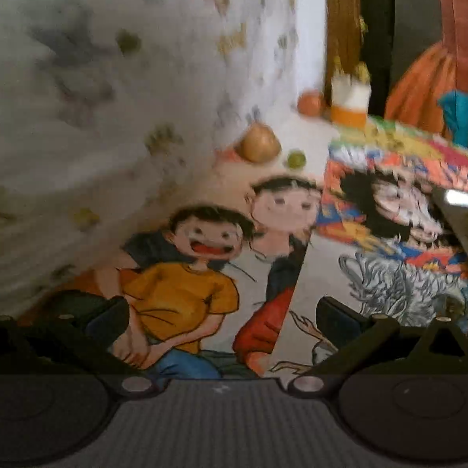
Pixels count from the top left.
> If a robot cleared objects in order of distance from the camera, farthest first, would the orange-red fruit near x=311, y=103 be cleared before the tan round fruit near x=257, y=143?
yes
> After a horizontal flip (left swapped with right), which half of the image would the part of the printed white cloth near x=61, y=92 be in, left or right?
right
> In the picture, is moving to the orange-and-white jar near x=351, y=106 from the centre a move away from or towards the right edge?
towards
